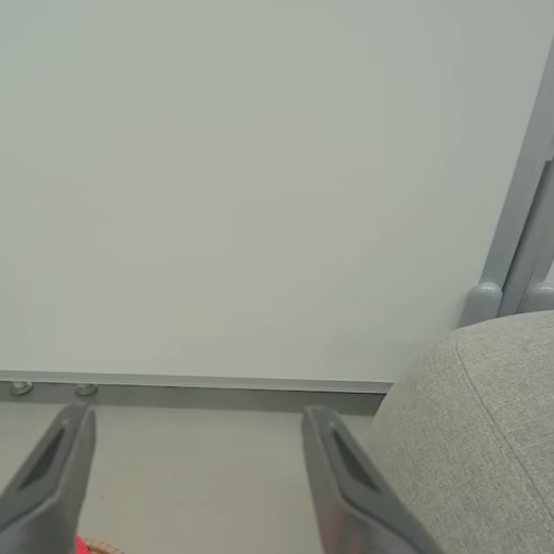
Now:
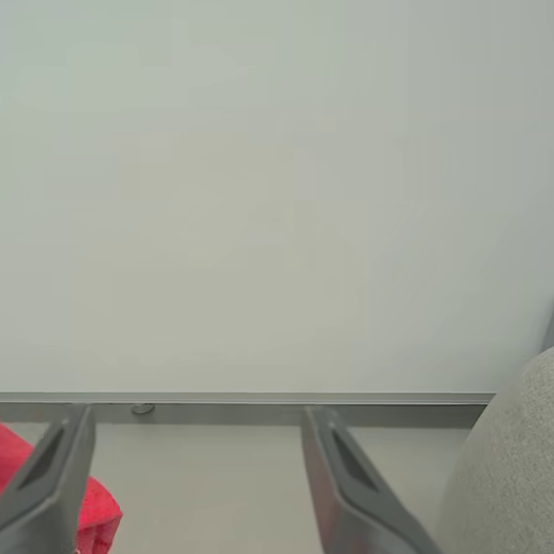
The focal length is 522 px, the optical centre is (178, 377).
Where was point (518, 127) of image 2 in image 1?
[435, 139]
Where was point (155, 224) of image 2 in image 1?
[103, 208]
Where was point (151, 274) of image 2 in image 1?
[98, 256]
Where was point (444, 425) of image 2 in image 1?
[366, 412]
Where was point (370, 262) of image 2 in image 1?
[303, 256]
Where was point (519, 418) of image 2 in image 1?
[414, 391]
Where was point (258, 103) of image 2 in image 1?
[203, 99]
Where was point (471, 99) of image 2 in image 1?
[395, 110]
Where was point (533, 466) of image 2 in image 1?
[421, 430]
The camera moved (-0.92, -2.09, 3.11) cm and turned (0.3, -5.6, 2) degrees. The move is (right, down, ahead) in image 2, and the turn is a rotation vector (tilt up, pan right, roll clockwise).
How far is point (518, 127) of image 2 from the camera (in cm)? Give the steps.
In image 1: (435, 139)
Lens distortion: too large to triangulate
Depth by eye ≈ 47.2 cm
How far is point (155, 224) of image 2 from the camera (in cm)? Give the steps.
In image 1: (103, 208)
Lens distortion: small
Without the rotation = (103, 208) rotated by (-0.3, 5.6, -2) degrees = (149, 214)
Shift in y = 214 − 224 = -10 px
Pixels from centre = 214 − 377 = -163 px
Depth = (focal length × move down − pixels from centre × move ahead) / shift = (522 × (-2.09) − (-163) × 3.11) / (-10) = (-1090.98 − (-506.93)) / (-10) = -584.05 / (-10) = 58.4 cm
